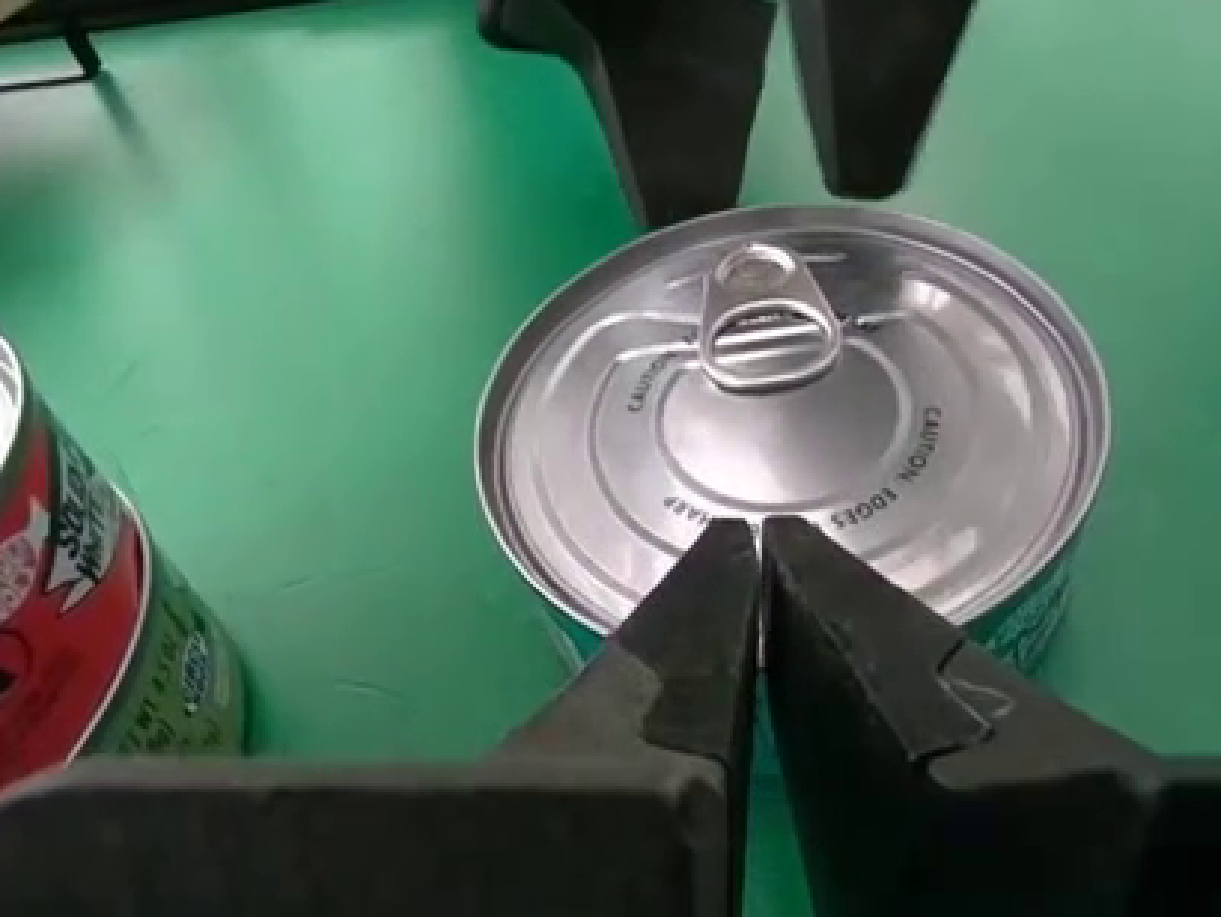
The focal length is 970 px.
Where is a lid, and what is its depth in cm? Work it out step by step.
Location: (814, 364)
Endpoints: (479, 424), (1105, 409)
Size in the image = sqrt((1105 - 479)^2 + (424 - 409)^2) = 626 px
Real size: about 8.6 cm
Distance from the camera = focal length * real size / size in the image = 970 * 8.6 / 626 = 13.3 cm
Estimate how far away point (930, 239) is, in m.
0.151
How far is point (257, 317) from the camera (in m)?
0.230
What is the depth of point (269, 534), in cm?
17.7
